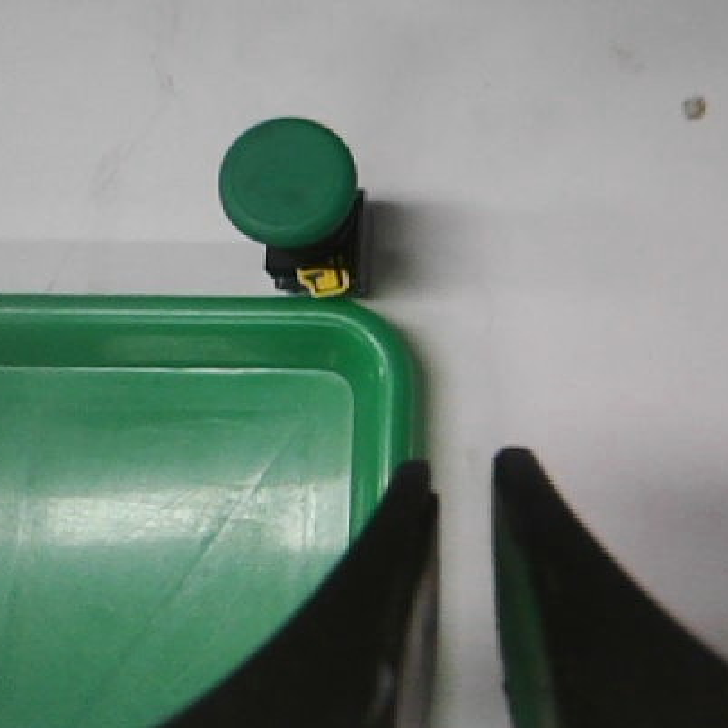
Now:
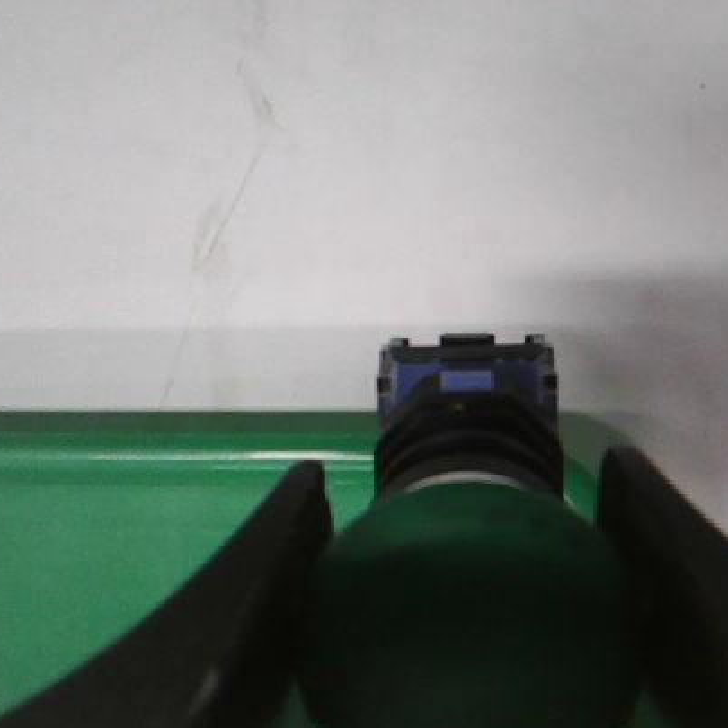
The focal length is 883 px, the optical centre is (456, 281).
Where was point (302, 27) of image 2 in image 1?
[204, 34]
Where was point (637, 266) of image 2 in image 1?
[437, 203]
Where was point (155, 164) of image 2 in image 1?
[75, 120]
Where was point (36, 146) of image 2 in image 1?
out of view
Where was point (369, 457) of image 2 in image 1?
[212, 305]
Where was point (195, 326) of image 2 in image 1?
[84, 237]
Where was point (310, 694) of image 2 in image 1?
on the gripper
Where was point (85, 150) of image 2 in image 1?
[21, 108]
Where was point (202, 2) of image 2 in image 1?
[131, 15]
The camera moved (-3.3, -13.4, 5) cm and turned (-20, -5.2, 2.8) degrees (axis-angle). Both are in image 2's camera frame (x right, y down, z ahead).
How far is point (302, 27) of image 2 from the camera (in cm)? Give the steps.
Match in image 1: (204, 34)
Lens distortion: small
With the camera's turn undone = (204, 34) rotated by (20, 5.2, -2.8) degrees = (231, -326)
Shift in y = -326 - 27 = -353 px
Pixels from centre = -326 - 281 = -607 px
Depth = (focal length × move down - pixels from centre × move ahead) / shift = (883 × (-13.4) - (-607) × 5) / (-353) = (-11832.2 - (-3035)) / (-353) = -8797.2 / (-353) = 24.9 cm
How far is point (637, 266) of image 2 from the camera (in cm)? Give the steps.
Match in image 1: (437, 203)
Lens distortion: small
With the camera's turn undone = (437, 203) rotated by (20, 5.2, -2.8) degrees = (508, -133)
Shift in y = -133 - 266 = -399 px
Pixels from centre = -133 - 281 = -414 px
Depth = (focal length × move down - pixels from centre × move ahead) / shift = (883 × (-13.4) - (-414) × 5) / (-399) = (-11832.2 - (-2070)) / (-399) = -9762.2 / (-399) = 24.5 cm
